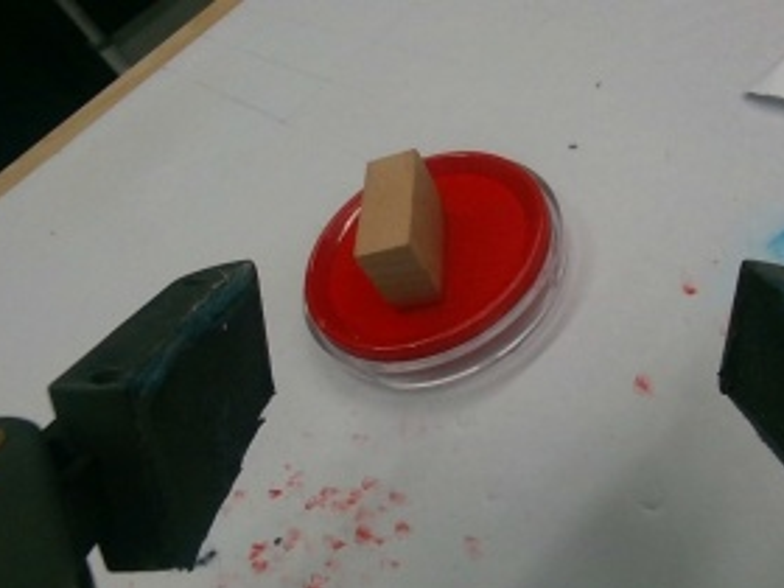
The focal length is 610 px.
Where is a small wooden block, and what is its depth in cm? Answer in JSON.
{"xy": [401, 219], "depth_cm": 14.9}
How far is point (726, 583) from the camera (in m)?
0.12
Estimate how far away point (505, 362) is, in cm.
16.2
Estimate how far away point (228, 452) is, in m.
0.09
